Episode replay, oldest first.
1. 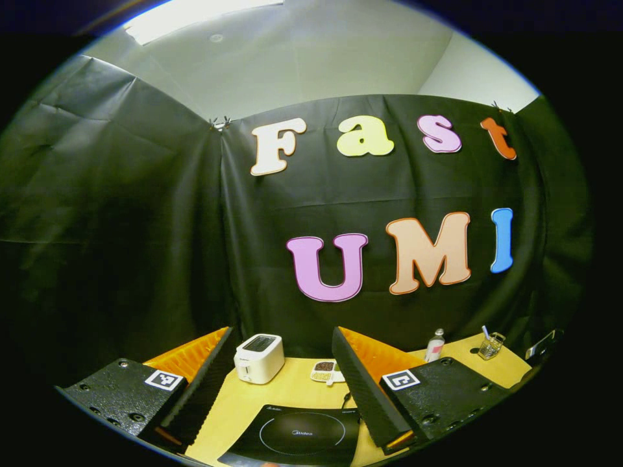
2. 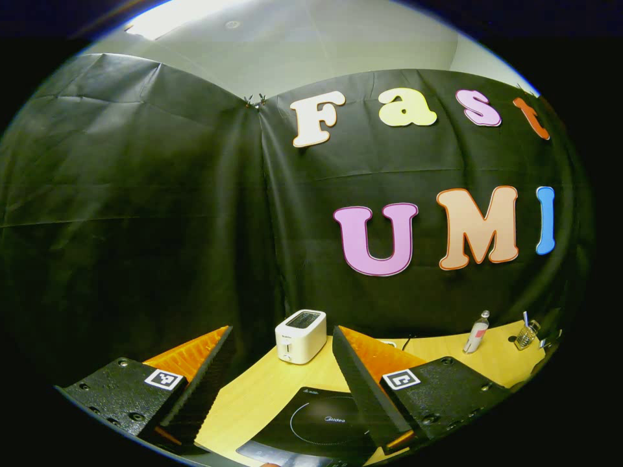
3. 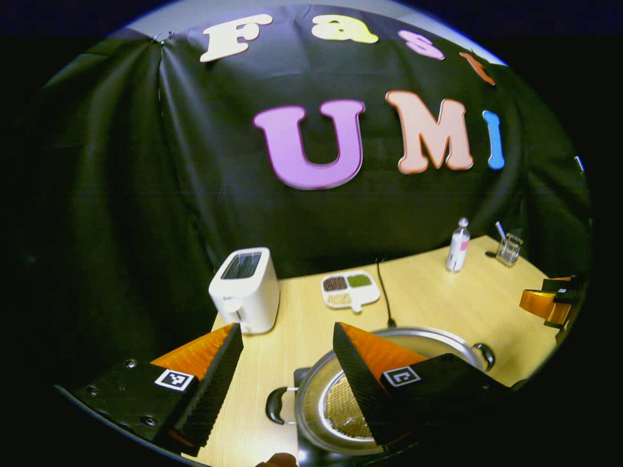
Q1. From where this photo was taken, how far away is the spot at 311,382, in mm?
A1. 202 millimetres

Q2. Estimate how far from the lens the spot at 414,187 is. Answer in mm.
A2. 614 millimetres

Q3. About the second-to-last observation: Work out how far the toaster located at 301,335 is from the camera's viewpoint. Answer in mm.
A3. 566 millimetres

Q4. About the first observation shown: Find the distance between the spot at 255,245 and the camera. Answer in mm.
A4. 884 millimetres

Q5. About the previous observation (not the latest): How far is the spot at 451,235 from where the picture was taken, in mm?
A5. 616 millimetres

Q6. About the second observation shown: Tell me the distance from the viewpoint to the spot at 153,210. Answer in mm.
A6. 467 millimetres

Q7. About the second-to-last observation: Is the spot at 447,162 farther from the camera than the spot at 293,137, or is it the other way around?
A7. The spot at 293,137

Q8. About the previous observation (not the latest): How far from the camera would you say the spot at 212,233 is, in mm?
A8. 654 millimetres

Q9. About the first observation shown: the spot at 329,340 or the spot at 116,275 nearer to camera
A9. The spot at 116,275

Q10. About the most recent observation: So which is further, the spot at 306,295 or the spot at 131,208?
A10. The spot at 306,295

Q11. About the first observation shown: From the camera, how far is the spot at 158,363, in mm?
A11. 68 millimetres

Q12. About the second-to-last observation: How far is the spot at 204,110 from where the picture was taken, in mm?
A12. 654 millimetres

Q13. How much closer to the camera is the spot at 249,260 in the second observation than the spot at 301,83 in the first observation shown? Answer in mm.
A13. 263 millimetres

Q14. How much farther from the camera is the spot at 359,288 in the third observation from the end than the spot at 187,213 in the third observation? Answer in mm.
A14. 147 millimetres

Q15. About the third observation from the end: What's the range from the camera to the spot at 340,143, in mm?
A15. 847 millimetres

